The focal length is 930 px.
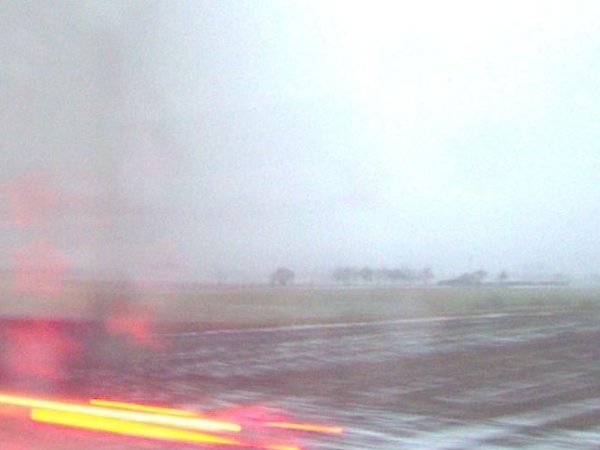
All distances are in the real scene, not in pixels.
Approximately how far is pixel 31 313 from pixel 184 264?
0.55m

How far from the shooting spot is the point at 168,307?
230 centimetres

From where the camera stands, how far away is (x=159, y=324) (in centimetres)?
239

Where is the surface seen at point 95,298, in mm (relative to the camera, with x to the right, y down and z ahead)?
(-480, 168, 2125)

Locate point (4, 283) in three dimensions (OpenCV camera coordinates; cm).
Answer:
(-85, 16, 258)

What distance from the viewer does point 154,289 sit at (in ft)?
7.75

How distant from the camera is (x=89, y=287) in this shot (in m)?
2.43

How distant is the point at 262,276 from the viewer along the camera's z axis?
7.24 feet

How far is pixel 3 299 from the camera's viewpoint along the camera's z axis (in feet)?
8.50

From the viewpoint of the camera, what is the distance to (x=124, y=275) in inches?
94.5

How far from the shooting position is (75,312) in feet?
8.34

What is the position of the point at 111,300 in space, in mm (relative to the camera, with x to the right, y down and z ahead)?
(-492, 192, 2379)

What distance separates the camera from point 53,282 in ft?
8.13
